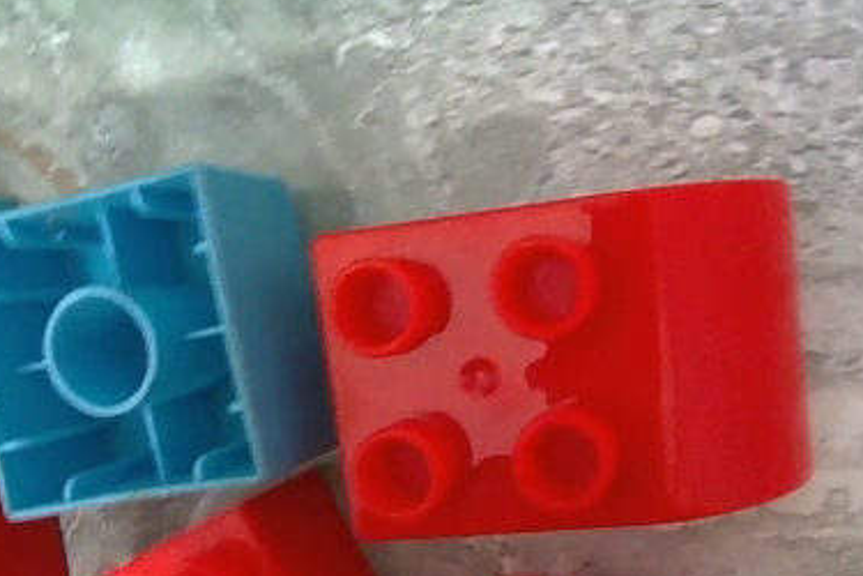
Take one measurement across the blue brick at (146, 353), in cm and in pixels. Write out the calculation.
True span ≈ 3.1 cm
Opposite edges: (108, 189), (179, 489)
Span in the image = √((179 - 108)² + (489 - 189)²) = 308 px
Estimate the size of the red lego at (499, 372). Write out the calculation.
True span ≈ 4.7 cm
Opposite edges: (334, 391), (800, 339)
Span in the image = √((800 - 334)² + (391 - 339)²) = 469 px
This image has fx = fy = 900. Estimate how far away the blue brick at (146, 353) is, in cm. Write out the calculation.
Distance = focal length · true span / span in the image = 900 · 3.1 / 308 = 9.1 cm
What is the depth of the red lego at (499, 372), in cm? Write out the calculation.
Distance = focal length · true span / span in the image = 900 · 4.7 / 469 = 9.0 cm
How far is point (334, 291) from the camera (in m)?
0.09
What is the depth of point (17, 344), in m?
0.10
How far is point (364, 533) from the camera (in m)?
0.09
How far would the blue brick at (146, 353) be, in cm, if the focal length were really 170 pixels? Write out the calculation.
Distance = focal length · true span / span in the image = 170 · 3.1 / 308 = 1.7 cm
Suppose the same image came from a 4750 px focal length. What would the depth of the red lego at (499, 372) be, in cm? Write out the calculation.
Distance = focal length · true span / span in the image = 4750 · 4.7 / 469 = 47.6 cm
